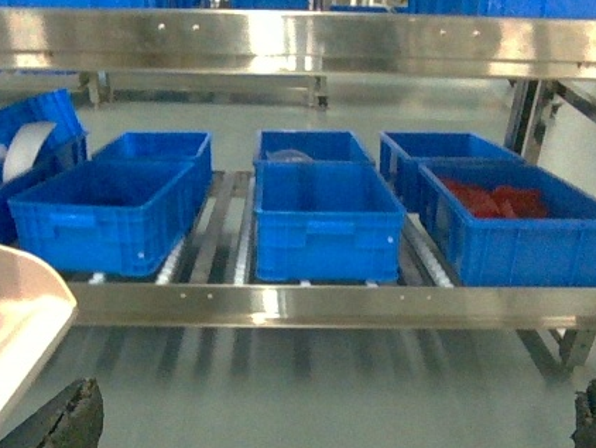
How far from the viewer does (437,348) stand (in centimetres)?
157.6

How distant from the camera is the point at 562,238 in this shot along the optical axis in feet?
3.727

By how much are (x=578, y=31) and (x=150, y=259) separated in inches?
35.27

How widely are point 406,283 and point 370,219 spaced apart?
157mm

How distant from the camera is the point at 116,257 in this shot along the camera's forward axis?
1.173 m

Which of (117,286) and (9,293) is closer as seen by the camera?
(9,293)

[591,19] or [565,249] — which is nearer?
[591,19]

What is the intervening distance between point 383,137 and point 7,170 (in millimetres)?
1157

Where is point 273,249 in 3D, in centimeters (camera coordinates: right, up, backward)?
(-5.6, -5.7, -127.4)

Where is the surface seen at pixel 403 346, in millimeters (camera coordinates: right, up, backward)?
(291, -341, -1576)

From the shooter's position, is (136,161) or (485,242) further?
(136,161)

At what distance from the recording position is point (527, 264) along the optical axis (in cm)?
116.5

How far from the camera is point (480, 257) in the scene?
1.163 metres

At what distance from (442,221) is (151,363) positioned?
0.812 metres

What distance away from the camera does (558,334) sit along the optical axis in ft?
5.183

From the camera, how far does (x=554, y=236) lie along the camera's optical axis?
113.8 centimetres

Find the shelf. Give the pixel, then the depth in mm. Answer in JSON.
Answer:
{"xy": [353, 303], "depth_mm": 1085}

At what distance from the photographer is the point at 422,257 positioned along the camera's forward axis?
1301 mm
